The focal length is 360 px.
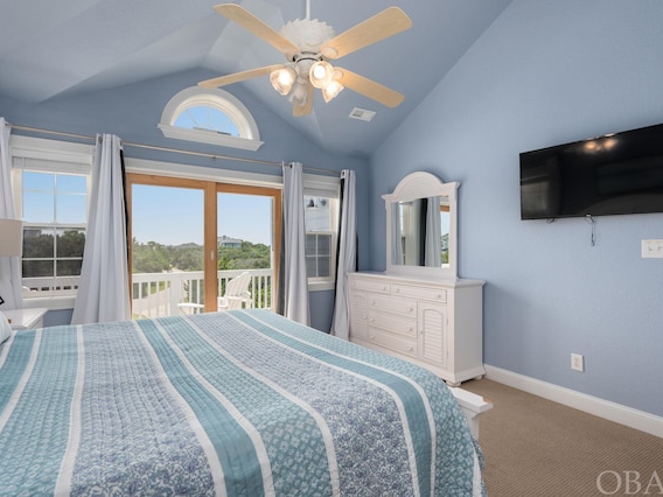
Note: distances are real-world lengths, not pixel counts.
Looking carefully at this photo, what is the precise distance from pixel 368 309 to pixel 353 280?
42 cm

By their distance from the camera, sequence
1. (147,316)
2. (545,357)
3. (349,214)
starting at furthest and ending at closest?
(349,214) → (147,316) → (545,357)

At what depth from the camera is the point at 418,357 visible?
11.5ft

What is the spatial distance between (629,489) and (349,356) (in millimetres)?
1633

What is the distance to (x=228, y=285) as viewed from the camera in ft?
13.0

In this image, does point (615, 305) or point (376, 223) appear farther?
point (376, 223)

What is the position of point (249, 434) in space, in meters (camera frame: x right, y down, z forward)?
(-0.22, 0.50, 0.96)

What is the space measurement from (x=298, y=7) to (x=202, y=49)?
1013 millimetres

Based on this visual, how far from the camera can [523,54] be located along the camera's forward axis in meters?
3.11

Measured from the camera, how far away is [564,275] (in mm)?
2870

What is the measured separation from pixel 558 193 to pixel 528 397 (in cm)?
163

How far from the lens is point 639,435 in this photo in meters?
2.38

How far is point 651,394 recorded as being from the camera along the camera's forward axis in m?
2.41

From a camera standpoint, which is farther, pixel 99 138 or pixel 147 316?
pixel 147 316

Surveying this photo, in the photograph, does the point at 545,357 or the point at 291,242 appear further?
the point at 291,242

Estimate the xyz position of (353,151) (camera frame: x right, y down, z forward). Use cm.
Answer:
(26, -122, 455)

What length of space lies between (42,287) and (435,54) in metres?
4.10

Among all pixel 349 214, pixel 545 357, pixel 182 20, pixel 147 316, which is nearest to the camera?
pixel 182 20

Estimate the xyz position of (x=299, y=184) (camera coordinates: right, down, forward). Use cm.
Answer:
(-37, -72, 410)

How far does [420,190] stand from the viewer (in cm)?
395

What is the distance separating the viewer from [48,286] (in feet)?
9.95

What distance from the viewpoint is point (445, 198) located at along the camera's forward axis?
3730 mm

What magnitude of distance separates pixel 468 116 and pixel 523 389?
252cm
